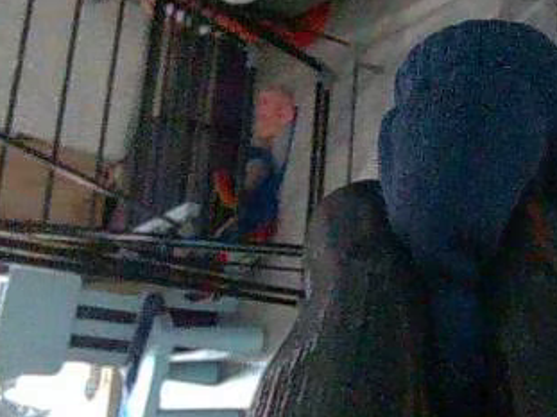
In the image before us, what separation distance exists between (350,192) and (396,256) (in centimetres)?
1.4

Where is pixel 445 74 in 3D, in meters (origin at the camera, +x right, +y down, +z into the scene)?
(0.018, -0.015, 0.077)

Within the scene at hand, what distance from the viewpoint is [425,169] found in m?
0.073

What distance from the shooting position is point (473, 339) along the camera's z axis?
0.224ft

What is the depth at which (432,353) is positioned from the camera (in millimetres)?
66

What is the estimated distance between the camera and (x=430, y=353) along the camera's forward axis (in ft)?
0.217

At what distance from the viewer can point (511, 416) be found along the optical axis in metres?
0.058

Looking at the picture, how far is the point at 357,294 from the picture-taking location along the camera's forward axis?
6.8 cm

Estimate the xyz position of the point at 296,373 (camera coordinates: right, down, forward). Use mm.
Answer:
(2, 14, 65)

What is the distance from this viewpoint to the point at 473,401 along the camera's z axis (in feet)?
0.216

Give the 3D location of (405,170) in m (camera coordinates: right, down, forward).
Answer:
(0.013, -0.004, 0.076)

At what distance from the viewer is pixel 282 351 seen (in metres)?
0.070

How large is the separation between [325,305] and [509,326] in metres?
0.017

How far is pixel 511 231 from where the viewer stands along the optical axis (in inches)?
2.86
